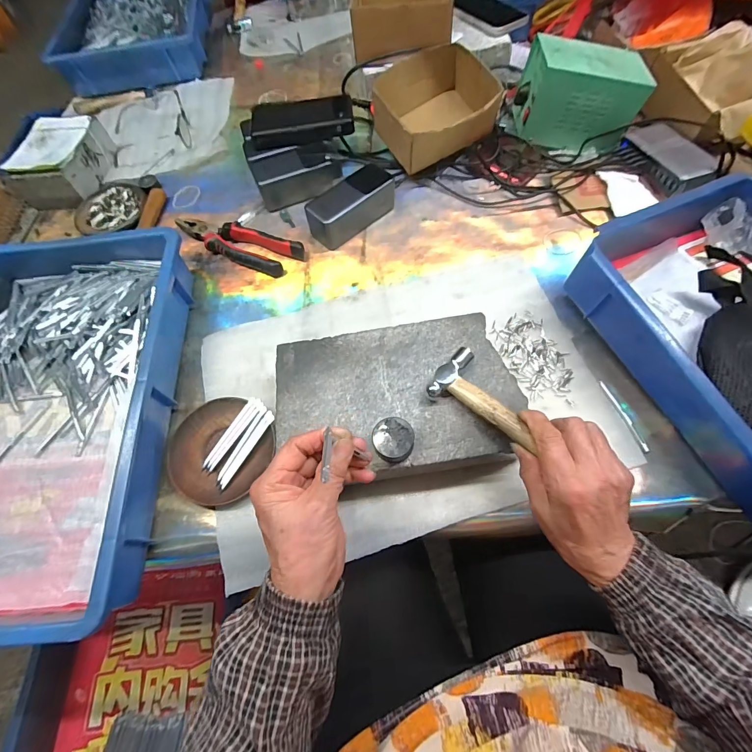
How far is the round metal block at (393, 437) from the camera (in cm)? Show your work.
Edges: (393, 416), (393, 464)
Actual size across the view ~ 4.5 cm
Size in the image = 464 - 416 = 48 px
Focal length ~ 370 px
Depth = focal length * actual size / size in the image = 370 * 4.5 / 48 = 34.7 cm
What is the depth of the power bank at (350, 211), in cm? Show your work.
Edges: (311, 233), (393, 179)
Actual size across the view ~ 14.2 cm
Size in the image = sqrt((393 - 311)**2 + (233 - 179)**2) = 98 px
Depth = focal length * actual size / size in the image = 370 * 14.2 / 98 = 53.6 cm
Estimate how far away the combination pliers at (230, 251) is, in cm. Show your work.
Edges: (176, 220), (305, 261)
Actual size across the view ~ 19.7 cm
Size in the image = sqrt((305 - 176)**2 + (261 - 220)**2) = 135 px
Depth = focal length * actual size / size in the image = 370 * 19.7 / 135 = 54.0 cm
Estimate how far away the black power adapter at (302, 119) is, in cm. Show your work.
Edges: (250, 128), (353, 117)
Actual size across the view ~ 16.0 cm
Size in the image = sqrt((353 - 250)**2 + (128 - 117)**2) = 104 px
Depth = focal length * actual size / size in the image = 370 * 16.0 / 104 = 56.9 cm
